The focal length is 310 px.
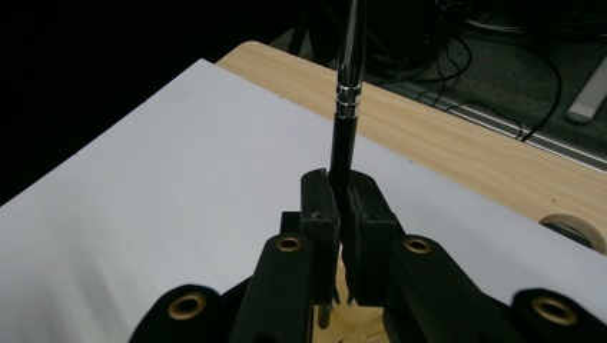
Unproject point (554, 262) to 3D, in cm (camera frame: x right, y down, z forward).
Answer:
(20.1, 7.3, 24.7)

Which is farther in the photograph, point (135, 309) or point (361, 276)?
point (135, 309)

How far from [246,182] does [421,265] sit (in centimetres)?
31.0

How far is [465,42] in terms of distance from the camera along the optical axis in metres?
1.527

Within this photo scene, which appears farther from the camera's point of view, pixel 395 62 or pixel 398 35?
pixel 395 62

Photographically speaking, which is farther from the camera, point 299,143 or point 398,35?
point 398,35

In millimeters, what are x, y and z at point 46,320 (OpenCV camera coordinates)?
(-263, 154, 317)

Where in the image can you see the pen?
(345, 107)

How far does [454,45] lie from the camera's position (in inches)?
60.24

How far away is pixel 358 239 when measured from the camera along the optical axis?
0.255ft

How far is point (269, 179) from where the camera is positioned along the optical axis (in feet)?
1.168

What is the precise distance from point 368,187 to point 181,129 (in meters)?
0.403

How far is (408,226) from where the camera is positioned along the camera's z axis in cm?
28.8

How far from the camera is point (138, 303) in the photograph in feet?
1.003

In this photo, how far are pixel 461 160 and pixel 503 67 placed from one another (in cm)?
133.6

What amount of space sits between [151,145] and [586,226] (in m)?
0.505

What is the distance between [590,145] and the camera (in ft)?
3.596

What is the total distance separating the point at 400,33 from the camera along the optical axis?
52.68 inches
